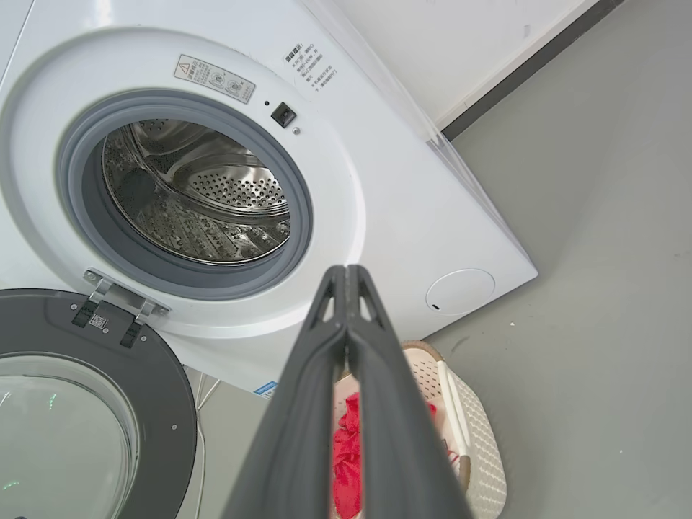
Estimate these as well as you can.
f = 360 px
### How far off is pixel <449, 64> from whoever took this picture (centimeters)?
91.8 centimeters

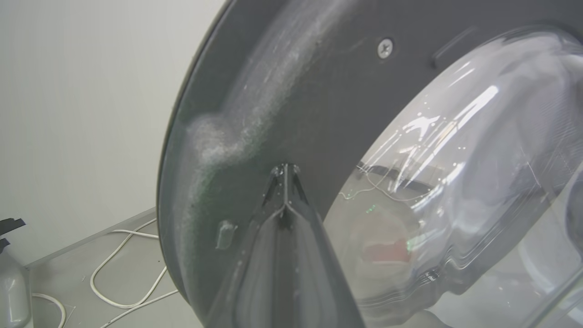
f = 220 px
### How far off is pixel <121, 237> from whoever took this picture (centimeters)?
79.9 centimeters

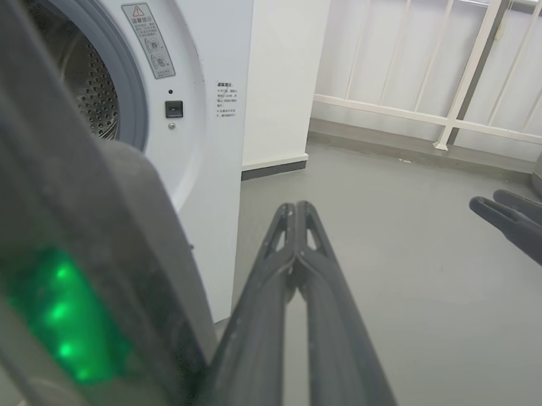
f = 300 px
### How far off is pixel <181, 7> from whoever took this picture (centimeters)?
34.0 centimeters

